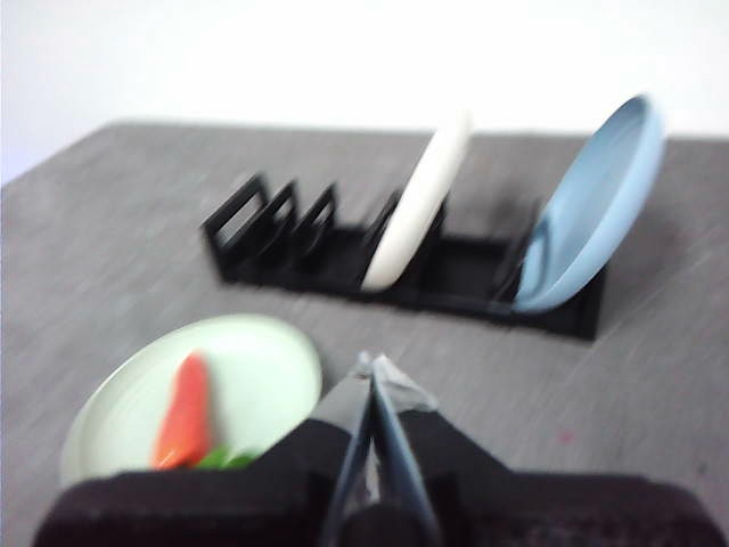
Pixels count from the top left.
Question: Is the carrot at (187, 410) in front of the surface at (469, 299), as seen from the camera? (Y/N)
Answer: Y

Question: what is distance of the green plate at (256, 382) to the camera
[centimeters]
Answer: 46.4

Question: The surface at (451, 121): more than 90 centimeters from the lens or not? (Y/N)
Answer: N

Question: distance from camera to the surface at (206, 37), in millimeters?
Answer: 861

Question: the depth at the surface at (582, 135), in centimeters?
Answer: 75.9

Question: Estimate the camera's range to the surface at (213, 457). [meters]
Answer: 0.358

